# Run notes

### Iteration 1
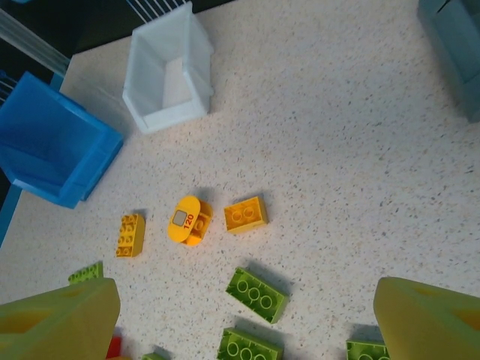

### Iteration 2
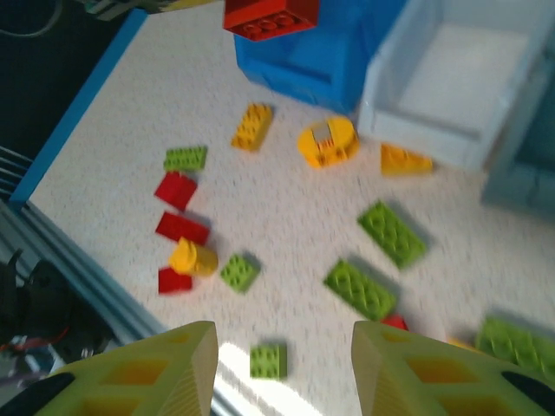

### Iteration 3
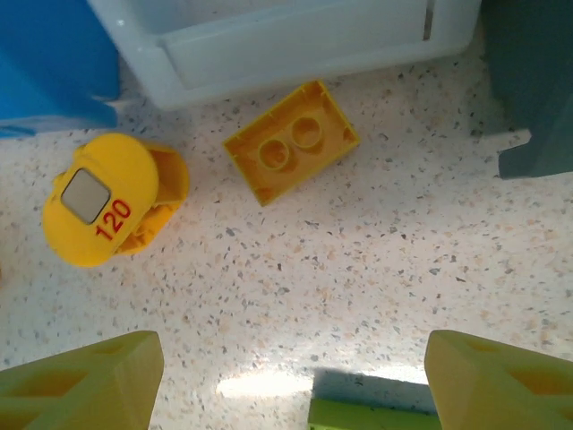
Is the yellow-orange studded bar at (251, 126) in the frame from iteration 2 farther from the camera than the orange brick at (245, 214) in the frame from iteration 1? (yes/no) yes
